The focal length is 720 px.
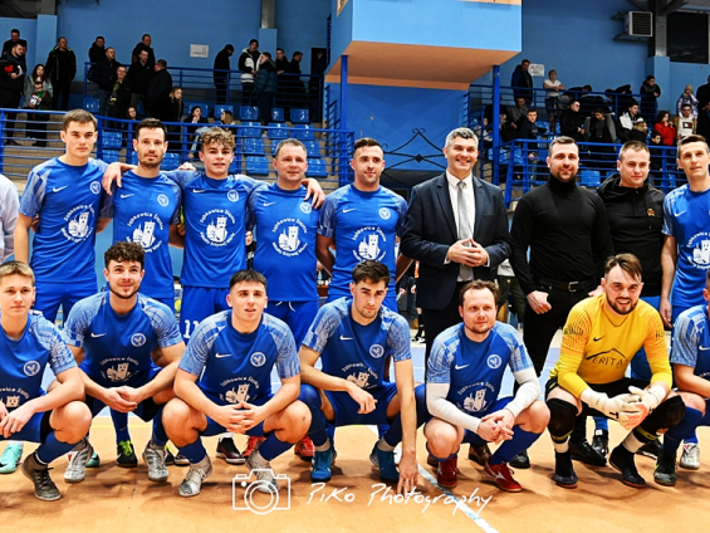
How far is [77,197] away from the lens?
14.6 feet

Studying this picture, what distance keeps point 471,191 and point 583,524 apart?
2.15 m

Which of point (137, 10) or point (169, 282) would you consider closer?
point (169, 282)

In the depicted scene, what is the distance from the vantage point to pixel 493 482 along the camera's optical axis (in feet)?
13.7

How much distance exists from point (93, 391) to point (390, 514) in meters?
1.70

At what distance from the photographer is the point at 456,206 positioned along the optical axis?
467 centimetres

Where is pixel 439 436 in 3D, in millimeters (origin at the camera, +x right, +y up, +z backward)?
(449, -909, -3822)

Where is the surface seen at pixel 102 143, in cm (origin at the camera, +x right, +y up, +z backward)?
(-431, 209, -1216)

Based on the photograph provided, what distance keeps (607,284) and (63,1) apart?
1533cm

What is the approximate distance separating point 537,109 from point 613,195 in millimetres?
12335

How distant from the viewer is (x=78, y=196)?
4459 mm

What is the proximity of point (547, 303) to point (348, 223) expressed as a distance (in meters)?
1.38

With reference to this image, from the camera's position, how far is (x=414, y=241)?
4.61 meters

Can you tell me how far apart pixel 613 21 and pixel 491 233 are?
15.3 metres

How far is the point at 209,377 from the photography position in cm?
396

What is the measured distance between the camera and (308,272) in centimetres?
471

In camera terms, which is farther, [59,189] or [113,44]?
[113,44]

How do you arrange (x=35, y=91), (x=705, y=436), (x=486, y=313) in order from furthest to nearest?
(x=35, y=91) > (x=705, y=436) > (x=486, y=313)

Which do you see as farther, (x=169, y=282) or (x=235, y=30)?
(x=235, y=30)

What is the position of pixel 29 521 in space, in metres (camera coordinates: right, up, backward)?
(-1.53, -1.19, -3.35)

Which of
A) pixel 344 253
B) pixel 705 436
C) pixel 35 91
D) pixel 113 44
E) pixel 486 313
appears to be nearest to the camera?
pixel 486 313

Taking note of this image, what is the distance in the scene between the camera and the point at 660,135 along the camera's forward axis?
14597mm

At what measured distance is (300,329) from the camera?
15.4ft
